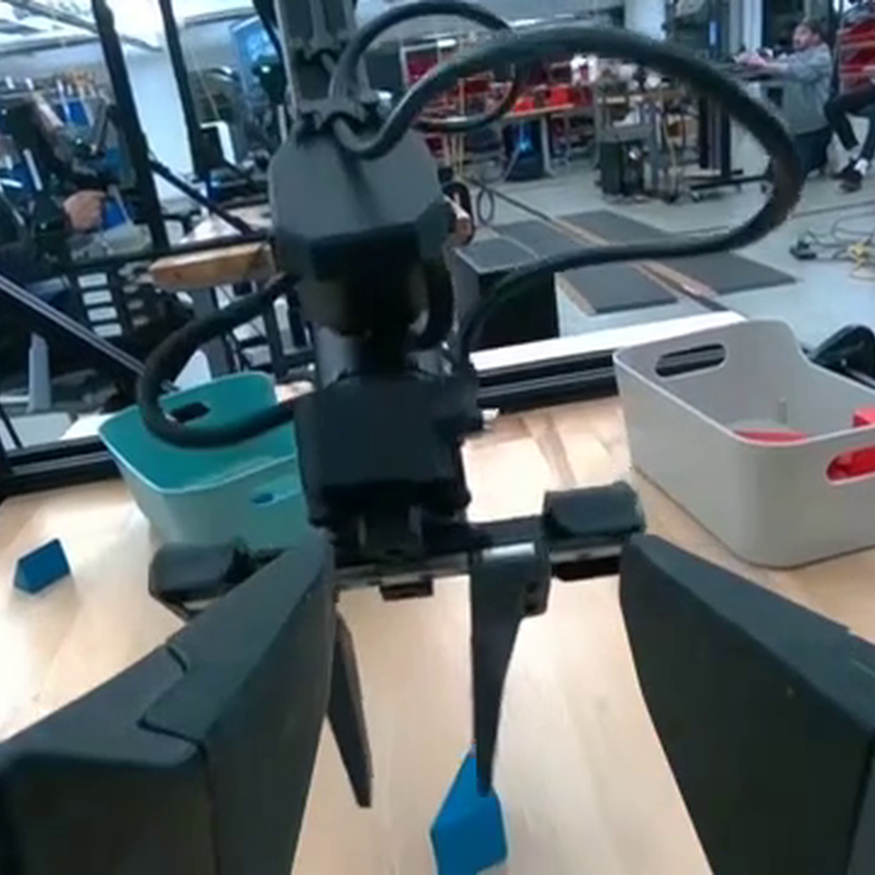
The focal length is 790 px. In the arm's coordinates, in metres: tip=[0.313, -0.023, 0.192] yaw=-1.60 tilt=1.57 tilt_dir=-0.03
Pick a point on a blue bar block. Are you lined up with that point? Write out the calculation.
Blue bar block: pixel (470, 822)
Where the gripper would land if it went straight down: below the picture
Gap right in the picture ≈ -0.018 m
Gap up in the picture ≈ 0.122 m
Picture right, in the arm's axes = (cos(yaw), sin(yaw)) = (cos(-1.60), sin(-1.60)) = (-0.029, -1.000)
Picture up, in the arm's axes = (-sin(yaw), cos(yaw)) = (1.000, -0.029)
Move = gap right × picture right + gap up × picture up = -0.018 × (-0.029, -1.000) + 0.122 × (1.000, -0.029) = (0.123, 0.014) m
New position = tip + move = (0.313, -0.023) + (0.123, 0.014) = (0.436, -0.009) m
Length of the move = √(0.123² + 0.014²) = 0.124 m
Lined up (within 0.02 m)? 0.124 ≥ 0.02, so no
